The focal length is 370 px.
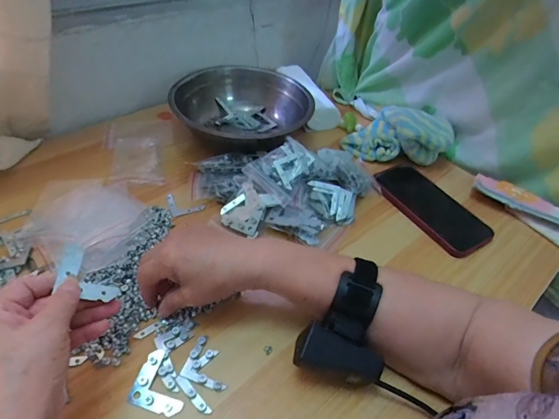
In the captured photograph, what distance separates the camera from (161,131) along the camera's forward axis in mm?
591

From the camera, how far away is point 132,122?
60.4 centimetres

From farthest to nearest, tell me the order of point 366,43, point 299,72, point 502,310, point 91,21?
point 299,72
point 366,43
point 91,21
point 502,310

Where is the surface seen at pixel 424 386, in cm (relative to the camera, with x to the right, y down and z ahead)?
(13.0, 15.8, 33.0)

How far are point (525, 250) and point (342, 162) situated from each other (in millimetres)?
259

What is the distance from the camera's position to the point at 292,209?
17.93 inches

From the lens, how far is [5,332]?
22.8 cm

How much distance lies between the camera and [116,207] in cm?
43.8

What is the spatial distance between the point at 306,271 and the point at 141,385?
16.9 cm

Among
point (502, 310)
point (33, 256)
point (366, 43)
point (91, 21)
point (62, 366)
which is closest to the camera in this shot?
point (62, 366)

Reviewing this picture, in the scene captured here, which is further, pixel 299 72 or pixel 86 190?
pixel 299 72

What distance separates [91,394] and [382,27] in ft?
2.069

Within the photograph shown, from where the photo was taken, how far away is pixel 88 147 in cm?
54.6

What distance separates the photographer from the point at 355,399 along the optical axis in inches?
12.63

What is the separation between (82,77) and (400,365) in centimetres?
57.8

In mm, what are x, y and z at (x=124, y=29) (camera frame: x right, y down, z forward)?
(-236, -275, 563)

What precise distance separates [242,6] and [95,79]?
28.8cm

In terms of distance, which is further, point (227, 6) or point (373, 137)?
point (227, 6)

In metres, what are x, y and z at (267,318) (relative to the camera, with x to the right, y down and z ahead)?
(-0.012, 0.108, 0.364)

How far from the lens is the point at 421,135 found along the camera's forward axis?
532 millimetres

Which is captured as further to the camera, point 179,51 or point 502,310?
point 179,51

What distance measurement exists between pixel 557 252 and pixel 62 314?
551mm

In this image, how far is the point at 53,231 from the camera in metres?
0.408
